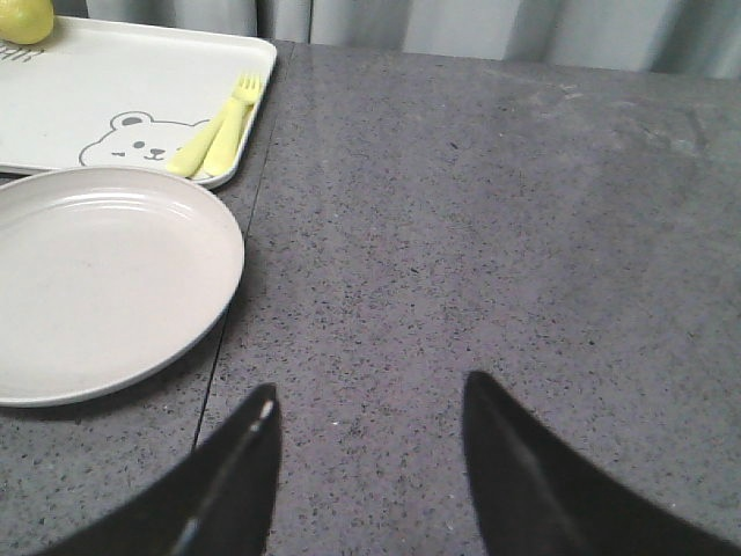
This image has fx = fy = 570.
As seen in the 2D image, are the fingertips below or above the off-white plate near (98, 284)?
below
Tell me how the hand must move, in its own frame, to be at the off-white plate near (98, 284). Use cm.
left 17.9, down 7.2 and forward 24.5
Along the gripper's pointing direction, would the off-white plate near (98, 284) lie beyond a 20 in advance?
no
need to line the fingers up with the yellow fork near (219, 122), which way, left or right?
left
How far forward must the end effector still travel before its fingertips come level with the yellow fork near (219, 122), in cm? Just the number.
41.9
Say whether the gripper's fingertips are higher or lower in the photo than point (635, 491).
higher
